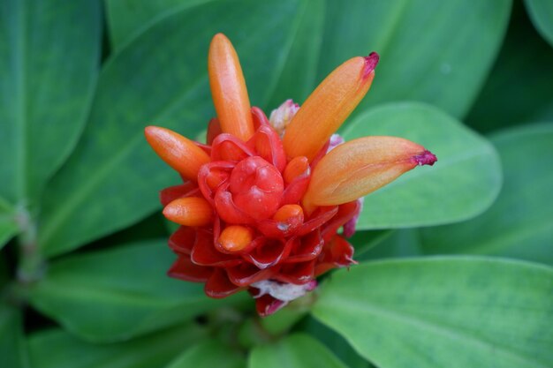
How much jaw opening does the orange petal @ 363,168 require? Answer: It measures about 0.015 m.
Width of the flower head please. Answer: 0.083 m wide.
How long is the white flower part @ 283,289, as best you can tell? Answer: Best guess, 0.019 m.
